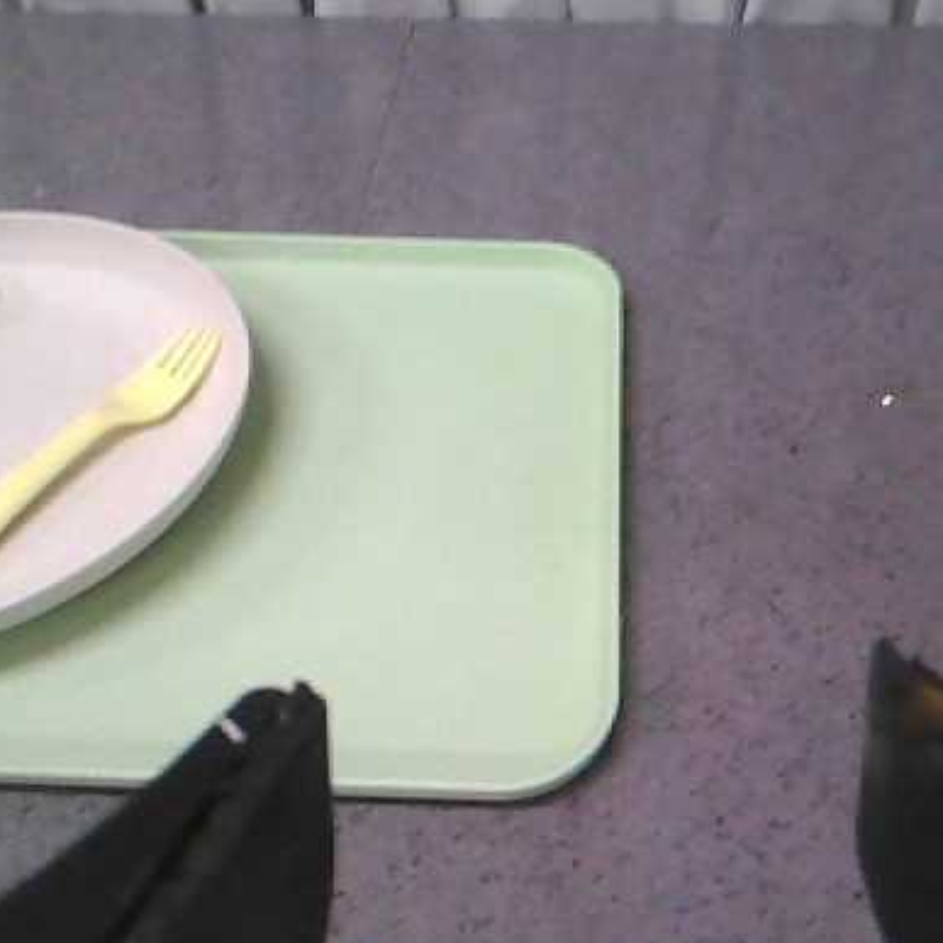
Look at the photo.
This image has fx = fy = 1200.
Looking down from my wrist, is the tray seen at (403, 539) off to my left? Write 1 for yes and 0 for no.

1

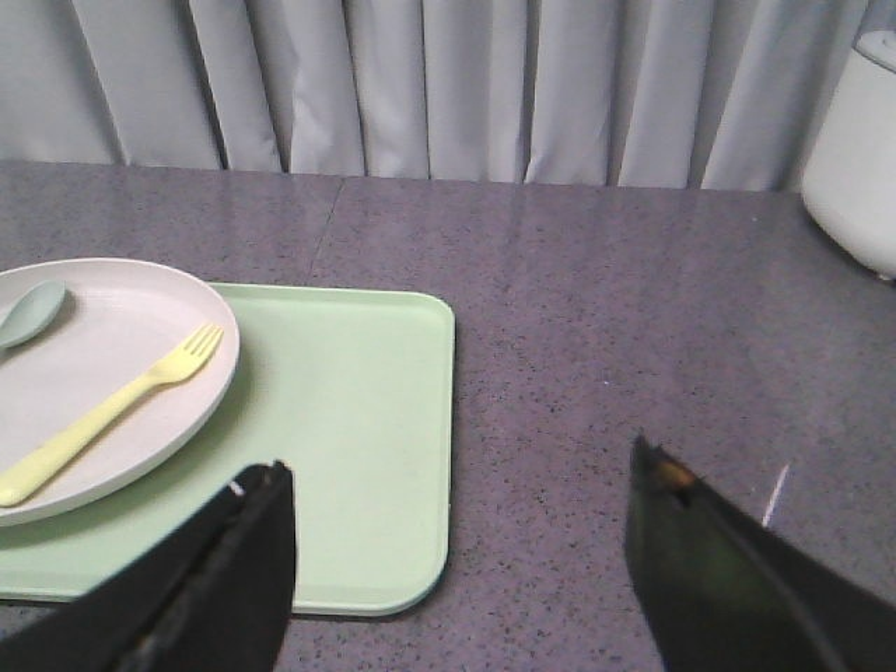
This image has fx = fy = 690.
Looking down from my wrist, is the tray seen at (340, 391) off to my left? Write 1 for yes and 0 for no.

1

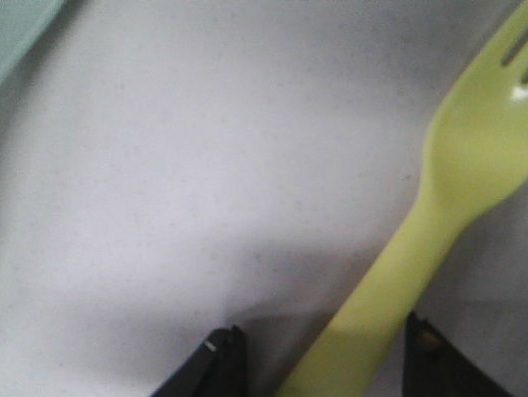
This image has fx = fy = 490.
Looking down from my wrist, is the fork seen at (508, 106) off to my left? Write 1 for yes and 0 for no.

0

